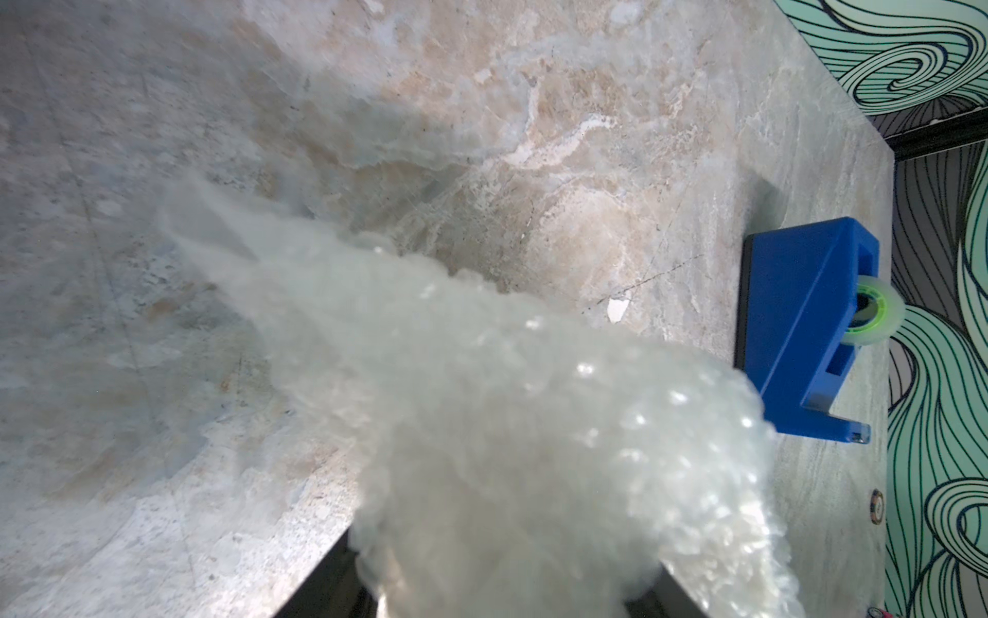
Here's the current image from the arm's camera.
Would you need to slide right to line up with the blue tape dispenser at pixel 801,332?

yes

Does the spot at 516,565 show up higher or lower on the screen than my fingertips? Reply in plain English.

In the image, the spot at 516,565 appears lower than the fingertips.

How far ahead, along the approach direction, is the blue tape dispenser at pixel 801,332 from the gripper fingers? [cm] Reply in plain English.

Along where the gripper points, the separation between its tips and the blue tape dispenser at pixel 801,332 is 16.1 centimeters.

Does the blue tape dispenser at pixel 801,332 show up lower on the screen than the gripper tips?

No.

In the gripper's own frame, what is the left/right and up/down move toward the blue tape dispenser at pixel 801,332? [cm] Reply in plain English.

The in-plane displacement from the gripper axis to the blue tape dispenser at pixel 801,332 amounts to 23.4 centimeters right and 3.8 centimeters down.

